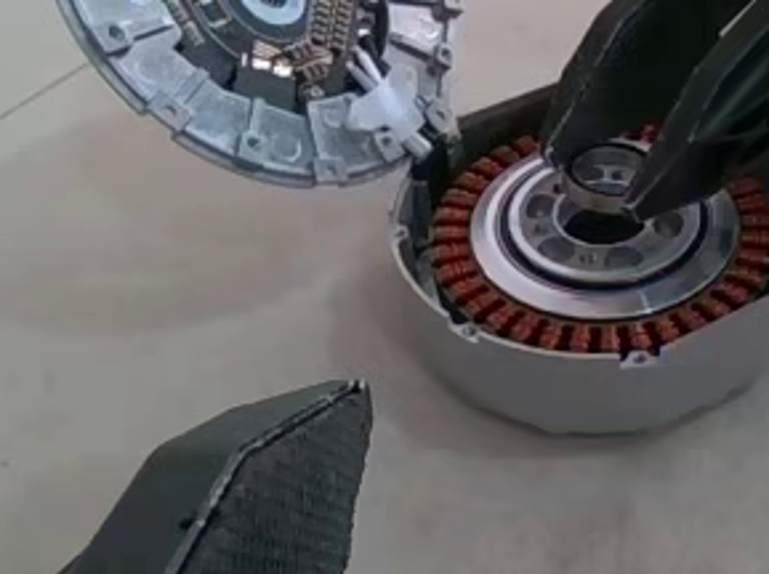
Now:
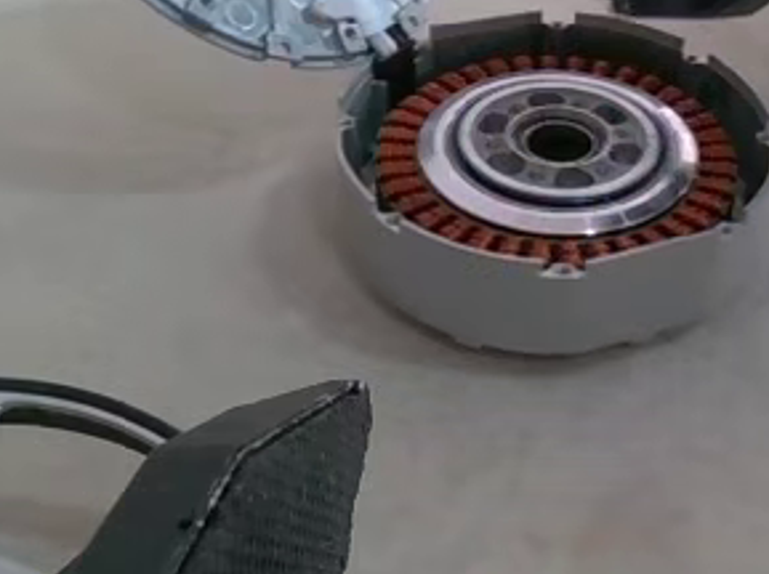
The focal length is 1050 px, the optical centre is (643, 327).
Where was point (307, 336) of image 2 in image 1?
[398, 444]
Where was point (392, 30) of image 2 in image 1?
[423, 130]
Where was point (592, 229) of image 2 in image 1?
[651, 307]
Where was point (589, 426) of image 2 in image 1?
[679, 493]
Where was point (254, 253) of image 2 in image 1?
[329, 366]
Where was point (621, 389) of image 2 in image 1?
[701, 451]
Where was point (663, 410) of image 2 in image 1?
[745, 466]
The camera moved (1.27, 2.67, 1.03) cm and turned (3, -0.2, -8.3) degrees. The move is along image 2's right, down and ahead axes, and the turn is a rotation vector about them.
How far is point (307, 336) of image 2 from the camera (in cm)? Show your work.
Same point in image 1: (398, 444)
Lens distortion: small
With the camera's turn undone = (398, 444) rotated by (-3, 0.2, 8.3) degrees = (382, 463)
Shift in y = 463 - 336 = 127 px
Pixels from centre = 463 - 327 = 136 px
Depth = (focal length * move down - pixels from centre * move ahead) / shift = (1050 * 2.67 - 136 * 1.03) / 127 = (2803.5 - 140.08) / 127 = 2663.42 / 127 = 21.0 cm
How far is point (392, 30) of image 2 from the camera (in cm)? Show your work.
Same point in image 1: (423, 130)
Lens distortion: small
With the camera's turn undone = (423, 130) rotated by (-3, 0.2, 8.3) degrees = (455, 157)
Shift in y = 157 - 30 = 127 px
Pixels from centre = 157 - 327 = -170 px
Depth = (focal length * move down - pixels from centre * move ahead) / shift = (1050 * 2.67 - (-170) * 1.03) / 127 = (2803.5 - (-175.1)) / 127 = 2978.6 / 127 = 23.5 cm
